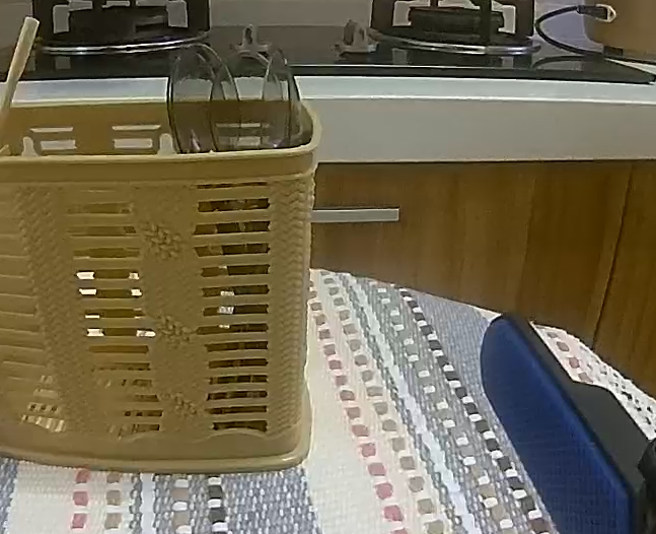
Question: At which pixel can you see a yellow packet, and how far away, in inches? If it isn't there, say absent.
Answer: absent

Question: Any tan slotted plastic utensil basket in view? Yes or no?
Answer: yes

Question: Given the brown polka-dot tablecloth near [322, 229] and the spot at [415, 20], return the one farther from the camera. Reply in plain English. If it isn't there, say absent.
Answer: absent

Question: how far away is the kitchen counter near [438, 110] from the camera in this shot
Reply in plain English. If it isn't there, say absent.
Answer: The camera sees the kitchen counter near [438, 110] at a depth of 17.9 inches.

